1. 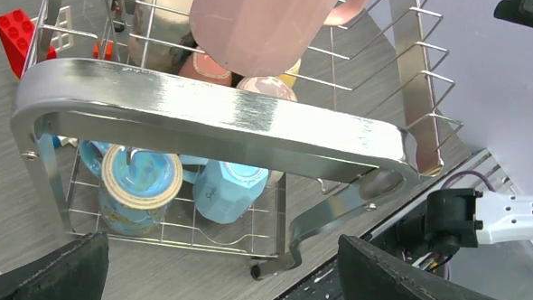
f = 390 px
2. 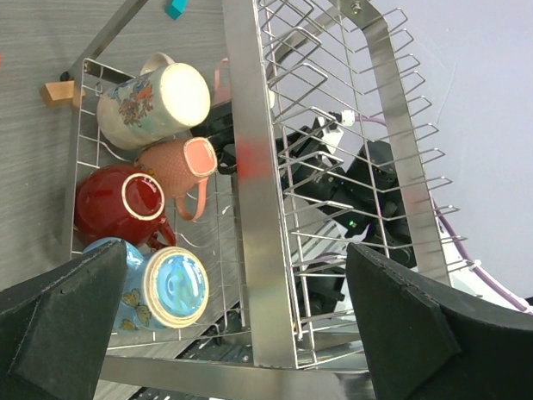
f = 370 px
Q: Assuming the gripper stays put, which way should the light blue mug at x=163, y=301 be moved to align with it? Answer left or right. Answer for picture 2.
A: right
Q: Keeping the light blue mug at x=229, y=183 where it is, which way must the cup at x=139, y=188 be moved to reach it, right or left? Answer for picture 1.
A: right
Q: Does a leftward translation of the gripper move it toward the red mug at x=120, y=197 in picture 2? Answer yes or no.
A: yes
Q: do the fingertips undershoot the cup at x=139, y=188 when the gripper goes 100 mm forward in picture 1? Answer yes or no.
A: yes
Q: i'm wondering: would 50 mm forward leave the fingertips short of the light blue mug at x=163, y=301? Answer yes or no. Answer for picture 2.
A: yes
